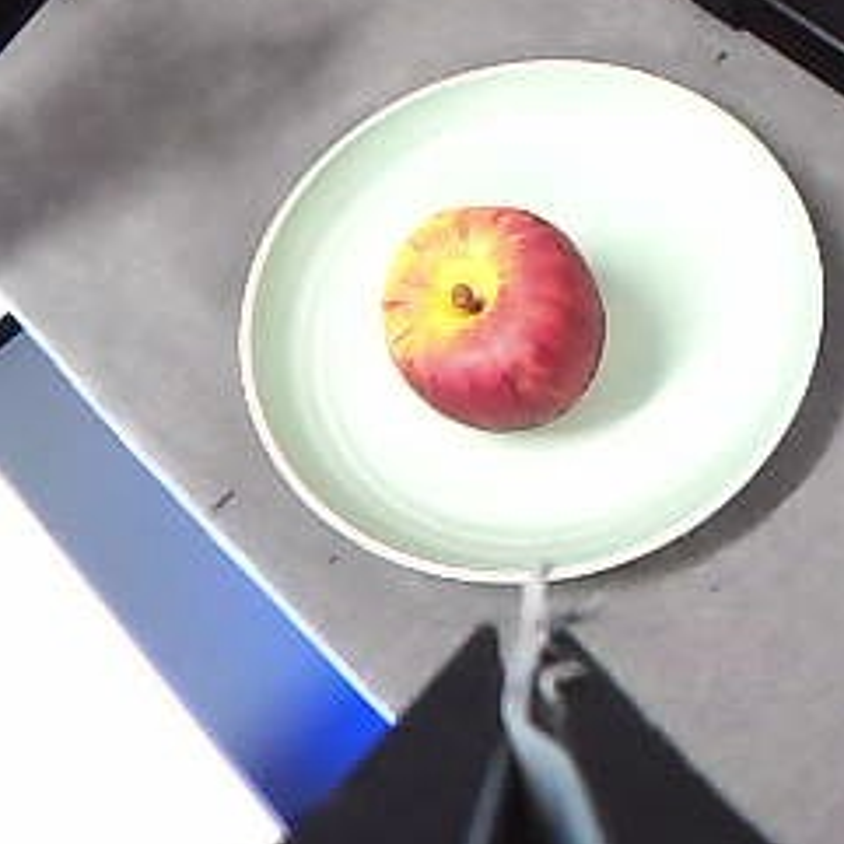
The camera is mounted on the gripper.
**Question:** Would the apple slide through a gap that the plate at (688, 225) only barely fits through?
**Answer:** yes

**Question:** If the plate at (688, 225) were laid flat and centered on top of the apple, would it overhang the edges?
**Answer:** yes

